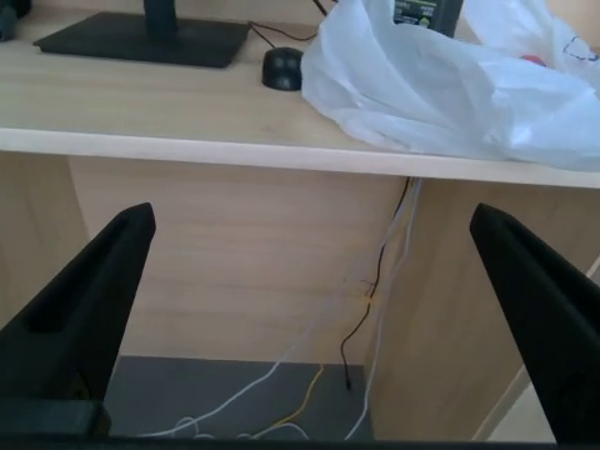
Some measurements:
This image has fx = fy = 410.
Prompt: the spot at pixel (x=214, y=134) further from lens than the spot at pixel (x=599, y=253)
[A] No
[B] Yes
Response: [A]

Prompt: Camera distance of the spot at pixel (x=470, y=379)?
[A] 0.605 metres
[B] 0.907 metres
[C] 0.403 metres
Response: [A]

Prompt: Which lies at a shorter distance from the camera: the spot at pixel (x=83, y=29) or the spot at pixel (x=199, y=240)?
[A] the spot at pixel (x=199, y=240)
[B] the spot at pixel (x=83, y=29)
Response: [B]

Prompt: Depth of the spot at pixel (x=169, y=341) from the viewer?
[A] 1.110 metres
[B] 0.660 metres
[C] 0.393 metres
Response: [A]

Prompt: How far do you reckon the spot at pixel (x=214, y=134) is from the spot at pixel (x=199, y=240)?
[A] 0.624 metres
[B] 0.964 metres
[C] 0.404 metres
[D] 1.487 metres
Response: [A]

Prompt: the camera and the spot at pixel (x=113, y=51) less than 0.22 metres apart?
[A] No
[B] Yes
Response: [A]

